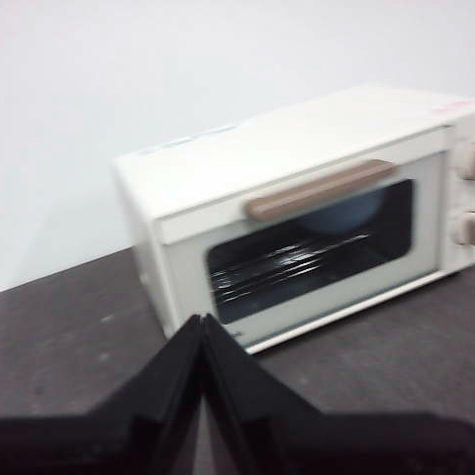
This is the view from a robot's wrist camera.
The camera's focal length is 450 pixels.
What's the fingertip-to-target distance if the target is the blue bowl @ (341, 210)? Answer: about 33.5 centimetres
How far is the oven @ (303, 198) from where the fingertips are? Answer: about 26.8 centimetres
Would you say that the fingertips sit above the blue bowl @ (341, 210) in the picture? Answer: no
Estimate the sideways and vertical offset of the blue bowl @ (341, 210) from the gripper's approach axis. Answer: right by 13.2 centimetres / down by 5.3 centimetres
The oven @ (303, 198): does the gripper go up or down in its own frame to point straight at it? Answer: down
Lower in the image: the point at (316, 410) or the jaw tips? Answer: the point at (316, 410)
